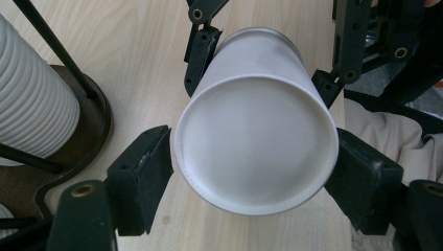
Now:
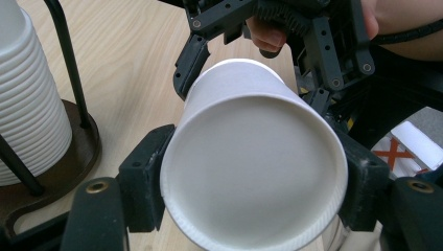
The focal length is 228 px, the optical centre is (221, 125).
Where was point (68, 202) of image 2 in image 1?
[87, 176]
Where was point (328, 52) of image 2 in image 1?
moved
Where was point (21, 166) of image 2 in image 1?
[22, 155]
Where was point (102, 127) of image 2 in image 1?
[111, 93]
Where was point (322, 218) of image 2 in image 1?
moved
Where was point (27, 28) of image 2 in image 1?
out of view
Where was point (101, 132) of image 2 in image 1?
[111, 99]
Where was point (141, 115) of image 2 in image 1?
[150, 76]
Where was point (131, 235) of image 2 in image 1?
hidden
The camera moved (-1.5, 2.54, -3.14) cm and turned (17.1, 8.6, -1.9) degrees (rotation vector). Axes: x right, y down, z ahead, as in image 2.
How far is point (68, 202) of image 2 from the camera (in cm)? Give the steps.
Match in image 1: (87, 176)
Lens distortion: small
Without the rotation = (87, 176) rotated by (-17.1, -8.6, 1.9) degrees = (10, 260)
Disparity in x = 10 - 68 = -58 px
Pixels from centre = 10 - 221 = -211 px
Depth = (focal length × move right - pixels from centre × move ahead) / disparity = (228 × (-1.5) - (-211) × (-3.14)) / (-58) = (-342 - 662.54) / (-58) = -1004.54 / (-58) = 17.3 cm
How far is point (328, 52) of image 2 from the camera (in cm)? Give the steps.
Match in image 1: it moved, so can't triangulate
Estimated depth ≈ 14.5 cm
